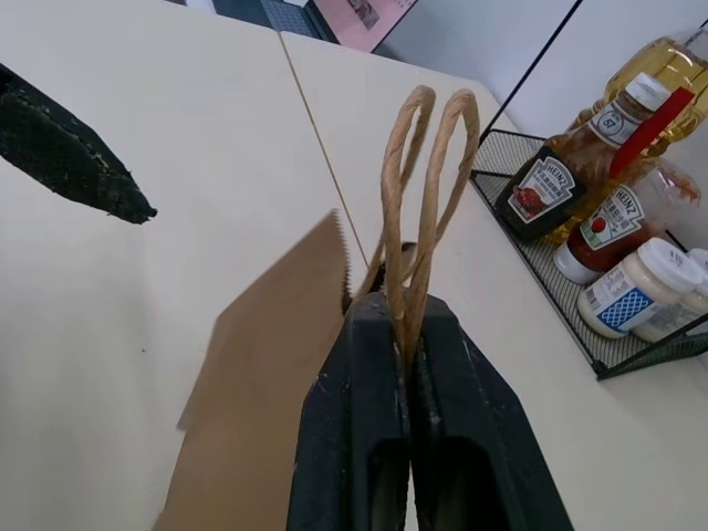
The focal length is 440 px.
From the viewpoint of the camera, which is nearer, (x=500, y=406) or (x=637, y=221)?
(x=500, y=406)

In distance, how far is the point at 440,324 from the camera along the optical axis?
2.86 inches

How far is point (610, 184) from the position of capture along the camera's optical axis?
45.2cm

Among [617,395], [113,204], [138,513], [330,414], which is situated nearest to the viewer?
[330,414]

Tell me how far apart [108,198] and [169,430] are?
15.8 centimetres

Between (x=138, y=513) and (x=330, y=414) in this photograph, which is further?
(x=138, y=513)

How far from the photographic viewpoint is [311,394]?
0.210ft

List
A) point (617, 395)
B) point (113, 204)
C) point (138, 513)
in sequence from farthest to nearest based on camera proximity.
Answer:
point (617, 395)
point (138, 513)
point (113, 204)

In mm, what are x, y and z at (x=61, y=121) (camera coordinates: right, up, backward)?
(-78, 39, -117)

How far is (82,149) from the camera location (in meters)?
0.119

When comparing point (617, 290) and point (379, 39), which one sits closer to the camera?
point (617, 290)

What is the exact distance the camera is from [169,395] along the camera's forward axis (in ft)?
0.812

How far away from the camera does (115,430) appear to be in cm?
22.7

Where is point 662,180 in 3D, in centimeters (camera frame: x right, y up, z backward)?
(30.3, 8.1, -41.8)

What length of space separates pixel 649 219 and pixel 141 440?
0.473 m

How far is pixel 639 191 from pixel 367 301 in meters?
0.462

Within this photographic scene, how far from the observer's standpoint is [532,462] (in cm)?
5.7

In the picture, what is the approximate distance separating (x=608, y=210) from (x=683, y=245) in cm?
14.9

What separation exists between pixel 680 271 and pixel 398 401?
0.447 meters

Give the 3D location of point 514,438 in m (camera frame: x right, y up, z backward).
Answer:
(0.023, -0.024, -0.060)

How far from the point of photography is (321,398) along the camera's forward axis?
6.3cm

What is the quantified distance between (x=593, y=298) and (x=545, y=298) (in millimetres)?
45

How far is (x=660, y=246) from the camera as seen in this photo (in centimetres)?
41.4
